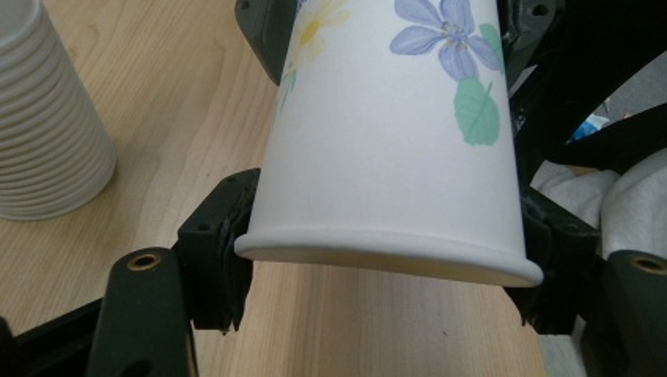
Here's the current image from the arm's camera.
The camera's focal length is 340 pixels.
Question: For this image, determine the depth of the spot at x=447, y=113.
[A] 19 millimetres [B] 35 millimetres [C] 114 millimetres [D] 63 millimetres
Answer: D

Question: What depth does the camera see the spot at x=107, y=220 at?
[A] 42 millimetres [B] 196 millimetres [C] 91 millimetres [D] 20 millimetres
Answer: B

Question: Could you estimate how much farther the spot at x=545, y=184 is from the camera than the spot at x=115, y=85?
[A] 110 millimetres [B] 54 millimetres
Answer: B

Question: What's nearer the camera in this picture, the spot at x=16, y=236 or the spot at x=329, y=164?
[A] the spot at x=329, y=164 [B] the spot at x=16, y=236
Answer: A

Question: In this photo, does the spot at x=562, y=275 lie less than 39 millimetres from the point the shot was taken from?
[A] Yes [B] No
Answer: B

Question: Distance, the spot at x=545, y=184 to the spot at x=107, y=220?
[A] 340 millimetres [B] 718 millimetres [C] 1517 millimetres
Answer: A

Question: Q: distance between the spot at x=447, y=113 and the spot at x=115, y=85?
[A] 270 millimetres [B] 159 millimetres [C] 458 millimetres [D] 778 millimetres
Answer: A

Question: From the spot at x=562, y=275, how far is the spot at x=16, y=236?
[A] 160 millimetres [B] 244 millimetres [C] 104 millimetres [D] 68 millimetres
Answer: B

